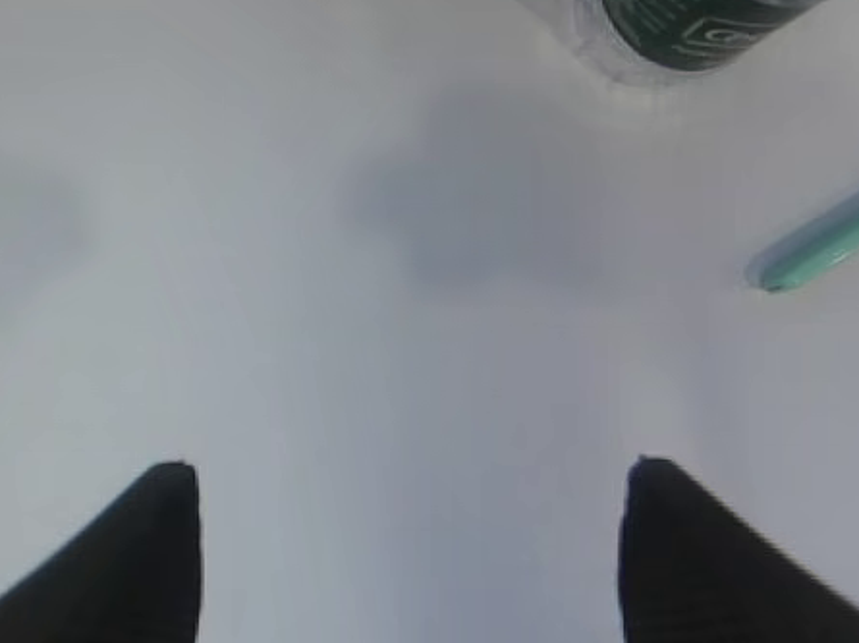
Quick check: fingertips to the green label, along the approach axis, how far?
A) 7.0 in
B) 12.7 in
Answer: A
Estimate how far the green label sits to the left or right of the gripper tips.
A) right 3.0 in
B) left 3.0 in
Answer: A
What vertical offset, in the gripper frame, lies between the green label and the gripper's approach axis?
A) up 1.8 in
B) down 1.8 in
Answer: A
